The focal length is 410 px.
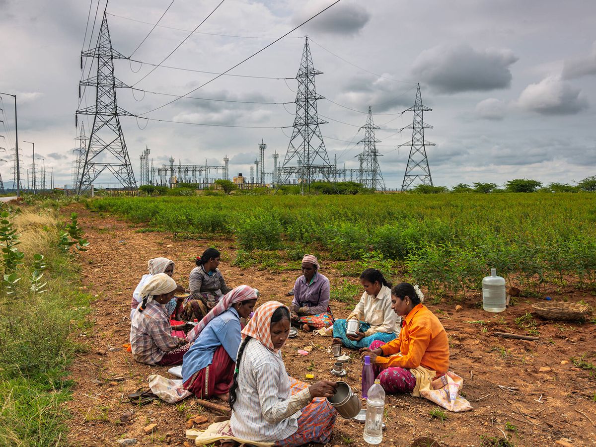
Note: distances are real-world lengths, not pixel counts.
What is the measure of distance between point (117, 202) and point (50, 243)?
18.3 metres

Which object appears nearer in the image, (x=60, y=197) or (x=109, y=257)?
(x=109, y=257)

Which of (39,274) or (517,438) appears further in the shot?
(39,274)

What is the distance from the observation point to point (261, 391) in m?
2.91

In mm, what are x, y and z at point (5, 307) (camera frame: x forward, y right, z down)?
(5820, -4107, 1174)

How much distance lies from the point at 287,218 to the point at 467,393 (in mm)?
10861

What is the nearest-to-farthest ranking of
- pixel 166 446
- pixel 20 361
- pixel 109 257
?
pixel 166 446
pixel 20 361
pixel 109 257

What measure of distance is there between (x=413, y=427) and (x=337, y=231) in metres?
7.59

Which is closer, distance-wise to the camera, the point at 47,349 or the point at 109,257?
the point at 47,349

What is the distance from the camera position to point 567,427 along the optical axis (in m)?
3.59

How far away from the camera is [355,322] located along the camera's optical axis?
5297mm

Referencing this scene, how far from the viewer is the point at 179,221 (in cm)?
1755

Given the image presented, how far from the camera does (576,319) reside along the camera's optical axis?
20.3ft

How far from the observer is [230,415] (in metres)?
3.65

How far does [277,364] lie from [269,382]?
14cm

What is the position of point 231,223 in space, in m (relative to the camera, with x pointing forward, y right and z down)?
(14.45, -2.31, -0.01)

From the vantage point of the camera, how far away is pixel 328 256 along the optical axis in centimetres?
1148

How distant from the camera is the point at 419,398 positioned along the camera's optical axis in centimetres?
412

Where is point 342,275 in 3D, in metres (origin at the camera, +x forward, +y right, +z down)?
(9.40, 1.02, 1.18)

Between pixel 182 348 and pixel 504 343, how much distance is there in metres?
4.22

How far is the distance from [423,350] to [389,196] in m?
31.0

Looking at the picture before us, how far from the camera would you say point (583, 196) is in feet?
88.1

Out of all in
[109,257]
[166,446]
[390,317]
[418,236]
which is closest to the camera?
[166,446]
